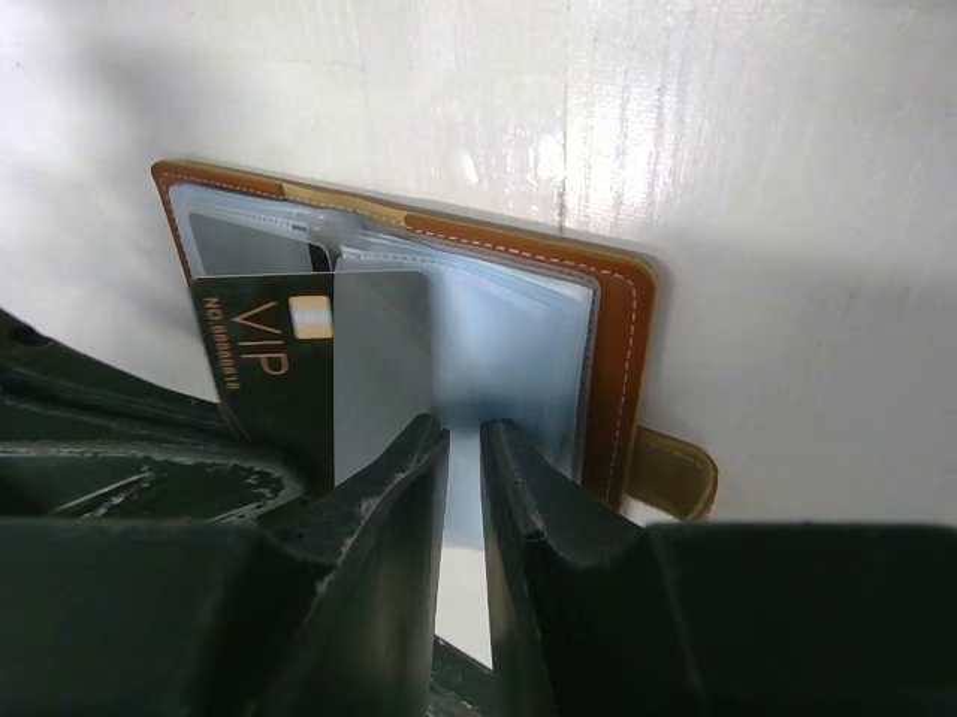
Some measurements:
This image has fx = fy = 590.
Prompt: is the robot's gripper to the right of the plain grey card seen at (382, 375)? (Y/N)
Response: Y

Prompt: Considering only horizontal position, should the black card marked VIP seen at (269, 366) be moved right or left to be centred in the frame?
Response: right

